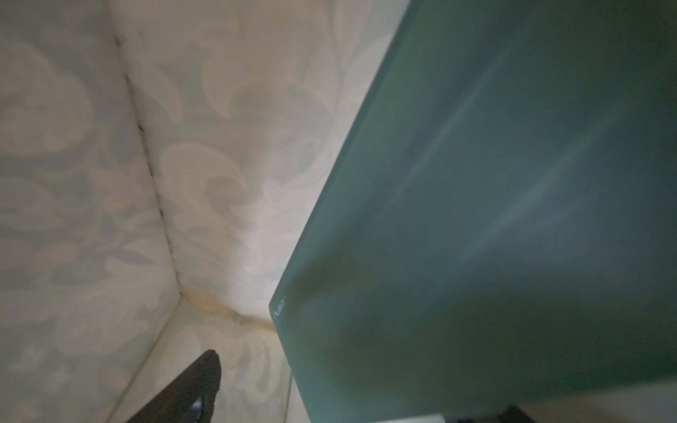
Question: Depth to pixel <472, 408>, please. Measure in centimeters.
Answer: 7.2 cm

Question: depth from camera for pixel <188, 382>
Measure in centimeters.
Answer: 7.4 cm

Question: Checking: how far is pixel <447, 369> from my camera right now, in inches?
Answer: 3.4 in

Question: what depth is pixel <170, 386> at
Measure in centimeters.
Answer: 7.2 cm

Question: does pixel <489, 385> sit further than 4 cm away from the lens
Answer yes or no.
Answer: Yes

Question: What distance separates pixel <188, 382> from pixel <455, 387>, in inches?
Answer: 3.4 in

